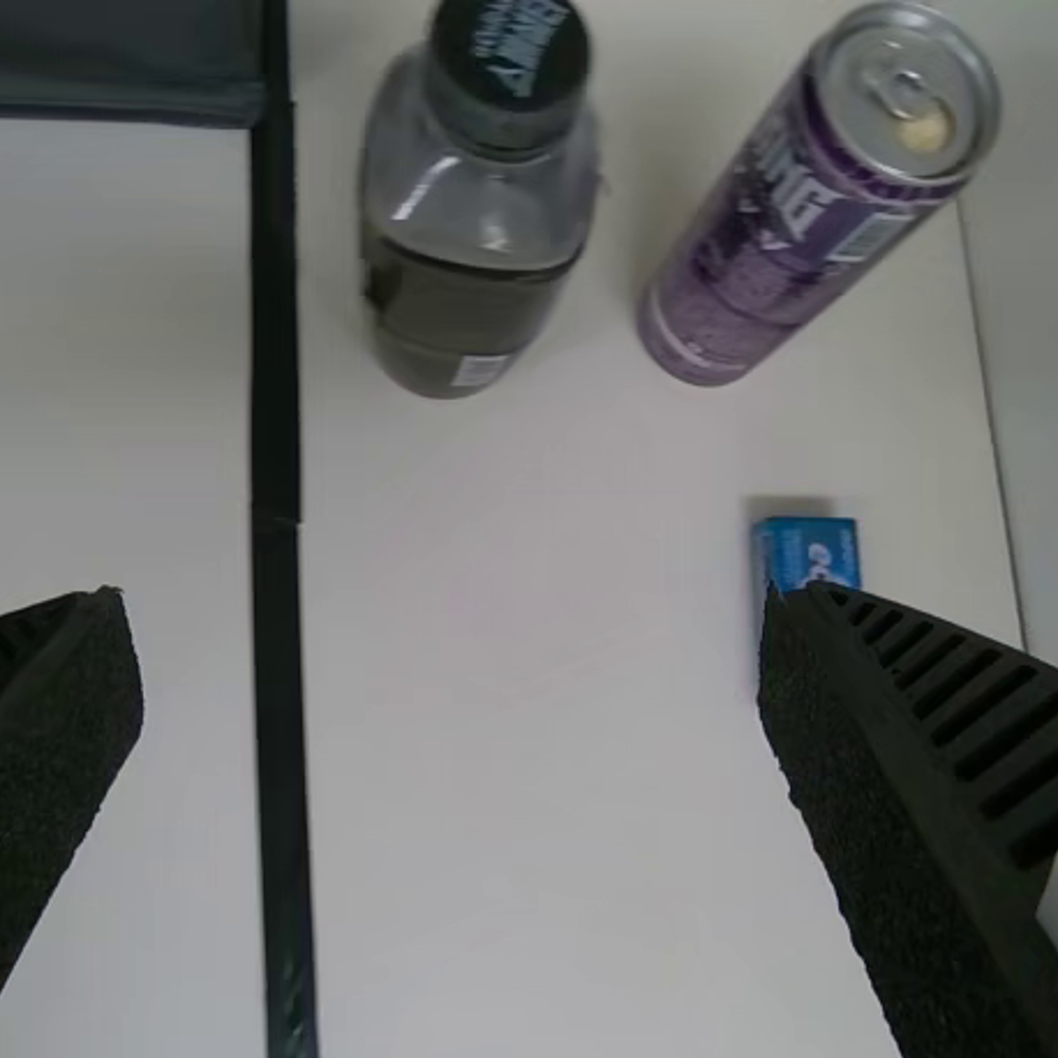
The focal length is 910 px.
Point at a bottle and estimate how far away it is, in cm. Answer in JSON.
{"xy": [479, 172], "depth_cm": 23.2}
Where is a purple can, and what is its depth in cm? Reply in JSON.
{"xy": [885, 121], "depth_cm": 24.2}
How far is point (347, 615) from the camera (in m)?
0.345
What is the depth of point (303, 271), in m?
0.367
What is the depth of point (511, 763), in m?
0.346
